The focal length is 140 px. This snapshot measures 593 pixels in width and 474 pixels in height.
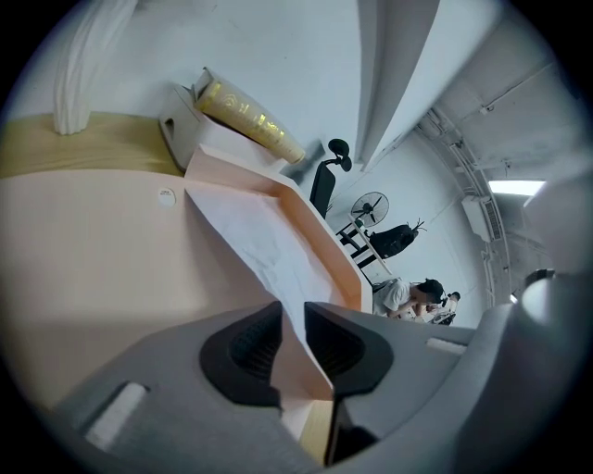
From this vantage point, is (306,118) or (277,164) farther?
(306,118)

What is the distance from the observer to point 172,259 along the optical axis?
0.110m

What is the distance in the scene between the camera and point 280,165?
33.2cm

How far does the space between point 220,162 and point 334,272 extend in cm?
27.8

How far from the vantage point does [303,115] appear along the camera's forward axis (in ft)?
1.626

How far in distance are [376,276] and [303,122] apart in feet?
11.298

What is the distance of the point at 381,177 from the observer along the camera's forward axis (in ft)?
8.581

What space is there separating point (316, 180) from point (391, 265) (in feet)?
10.336

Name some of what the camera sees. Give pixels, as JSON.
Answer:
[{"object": "sheet", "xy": [263, 245]}]

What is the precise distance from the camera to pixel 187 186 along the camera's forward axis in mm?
162

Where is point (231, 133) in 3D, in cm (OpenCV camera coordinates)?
(-9.4, -14.8, 16.6)

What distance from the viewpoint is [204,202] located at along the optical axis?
0.555ft

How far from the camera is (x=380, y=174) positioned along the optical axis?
2609 millimetres

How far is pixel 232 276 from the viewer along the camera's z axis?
0.479 feet

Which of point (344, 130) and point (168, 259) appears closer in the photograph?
point (168, 259)

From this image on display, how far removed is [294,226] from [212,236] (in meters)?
0.164

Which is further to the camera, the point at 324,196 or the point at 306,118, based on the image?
the point at 324,196

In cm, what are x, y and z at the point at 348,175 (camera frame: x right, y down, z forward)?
(100.9, -114.9, 246.7)
